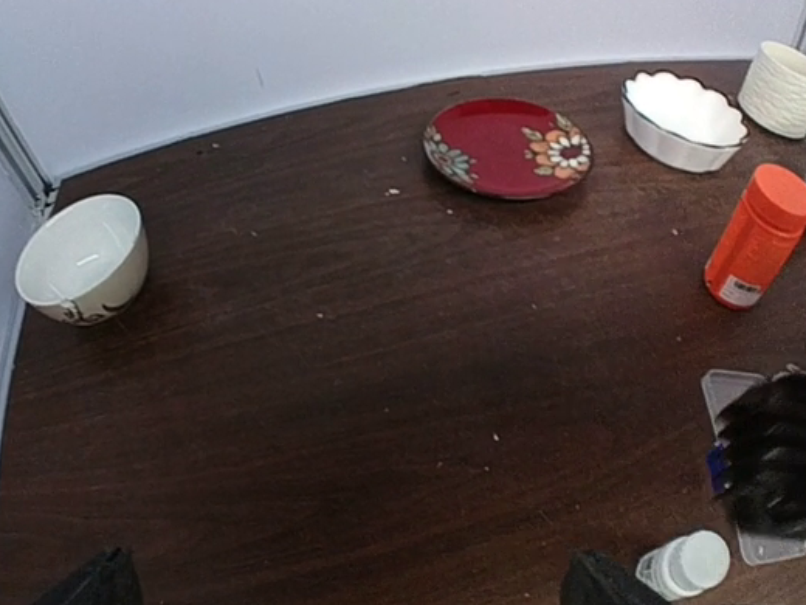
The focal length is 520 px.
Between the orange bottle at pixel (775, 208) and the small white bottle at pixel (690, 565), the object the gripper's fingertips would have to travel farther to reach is the orange bottle.
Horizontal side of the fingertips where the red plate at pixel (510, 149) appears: right
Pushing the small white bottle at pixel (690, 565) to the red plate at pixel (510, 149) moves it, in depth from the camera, farther
